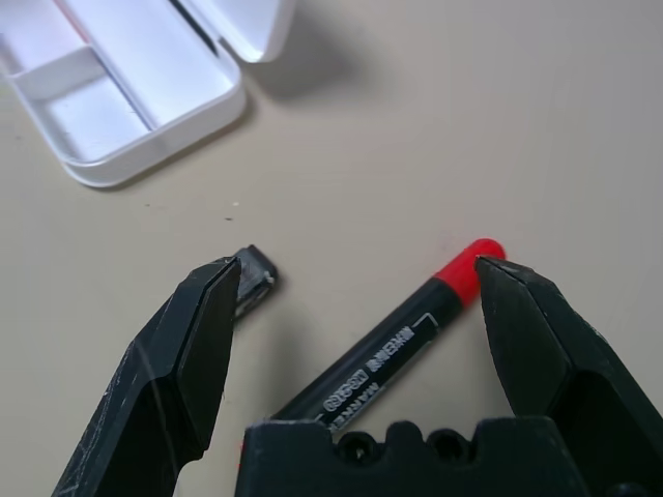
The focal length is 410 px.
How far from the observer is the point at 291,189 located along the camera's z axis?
186 mm

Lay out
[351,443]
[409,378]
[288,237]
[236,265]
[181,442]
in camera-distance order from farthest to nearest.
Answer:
[288,237]
[409,378]
[236,265]
[181,442]
[351,443]

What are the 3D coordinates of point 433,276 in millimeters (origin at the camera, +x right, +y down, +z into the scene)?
(44, 12, 165)

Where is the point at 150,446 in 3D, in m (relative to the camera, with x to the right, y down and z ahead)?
(-0.031, 0.036, 0.073)

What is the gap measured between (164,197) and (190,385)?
120 mm

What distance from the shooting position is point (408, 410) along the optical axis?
15.1 cm

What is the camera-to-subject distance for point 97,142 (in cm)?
18.6

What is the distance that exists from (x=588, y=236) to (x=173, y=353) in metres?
0.187

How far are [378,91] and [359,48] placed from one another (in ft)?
0.106

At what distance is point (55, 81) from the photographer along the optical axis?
0.196m

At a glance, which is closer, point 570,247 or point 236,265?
point 236,265

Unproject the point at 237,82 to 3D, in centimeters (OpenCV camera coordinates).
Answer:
(-4.1, -7.7, 18.9)

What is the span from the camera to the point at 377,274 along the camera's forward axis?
0.172 metres

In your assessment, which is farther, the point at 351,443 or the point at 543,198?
the point at 543,198

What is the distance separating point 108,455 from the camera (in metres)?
0.062

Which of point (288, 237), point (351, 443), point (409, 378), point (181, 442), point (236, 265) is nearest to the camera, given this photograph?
point (351, 443)

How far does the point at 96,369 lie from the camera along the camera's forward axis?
0.492 feet

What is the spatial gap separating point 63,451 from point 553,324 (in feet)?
0.513

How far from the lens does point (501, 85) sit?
0.221 metres

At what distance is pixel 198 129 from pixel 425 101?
11.5 centimetres

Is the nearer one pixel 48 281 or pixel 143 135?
pixel 48 281

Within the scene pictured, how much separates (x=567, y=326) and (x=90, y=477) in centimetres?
9.0

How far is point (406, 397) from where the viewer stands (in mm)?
153
